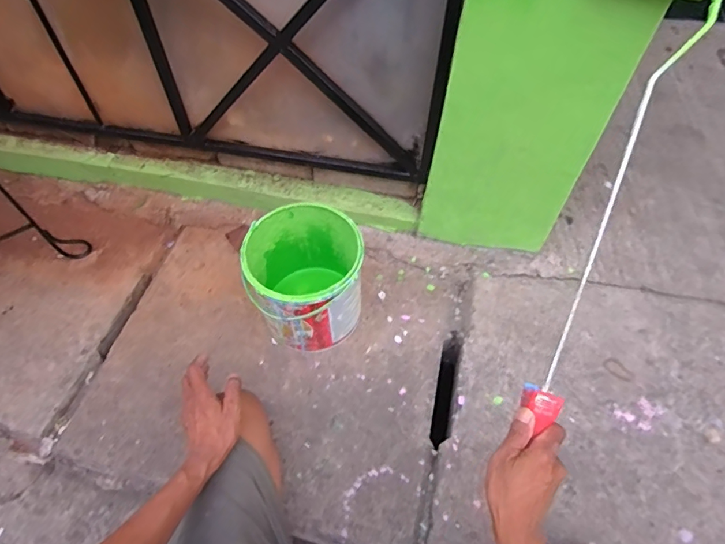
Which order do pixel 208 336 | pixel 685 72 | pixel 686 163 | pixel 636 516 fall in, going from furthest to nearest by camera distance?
pixel 685 72 > pixel 686 163 > pixel 208 336 > pixel 636 516

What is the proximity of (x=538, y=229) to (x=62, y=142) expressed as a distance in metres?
1.08

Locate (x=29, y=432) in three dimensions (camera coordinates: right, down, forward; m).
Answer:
(-0.568, 0.274, 0.731)

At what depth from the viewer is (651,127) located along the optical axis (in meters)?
1.12

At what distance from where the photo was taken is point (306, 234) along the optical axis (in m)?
0.81

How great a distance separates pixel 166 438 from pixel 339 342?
0.32 metres

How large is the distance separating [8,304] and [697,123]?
1556mm

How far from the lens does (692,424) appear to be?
0.72m

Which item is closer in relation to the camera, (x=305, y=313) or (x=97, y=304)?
(x=305, y=313)

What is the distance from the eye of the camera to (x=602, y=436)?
2.353ft

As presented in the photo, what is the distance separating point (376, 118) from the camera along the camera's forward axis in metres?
0.79

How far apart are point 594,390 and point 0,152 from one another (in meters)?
1.37

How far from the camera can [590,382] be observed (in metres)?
0.76

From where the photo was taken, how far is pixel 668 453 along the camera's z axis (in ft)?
2.30

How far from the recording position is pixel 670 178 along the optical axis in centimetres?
103.1

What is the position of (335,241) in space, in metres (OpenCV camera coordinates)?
(-0.049, -0.053, 0.803)

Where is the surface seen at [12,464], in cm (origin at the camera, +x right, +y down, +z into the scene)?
(-57.3, 31.5, 70.2)

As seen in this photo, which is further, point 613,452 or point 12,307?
point 12,307

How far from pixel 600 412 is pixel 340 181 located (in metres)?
0.61

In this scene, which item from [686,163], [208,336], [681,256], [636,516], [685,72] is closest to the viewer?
[636,516]

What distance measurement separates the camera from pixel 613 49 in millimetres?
554

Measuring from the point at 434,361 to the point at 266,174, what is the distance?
51.6cm

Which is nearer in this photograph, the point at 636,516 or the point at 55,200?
the point at 636,516
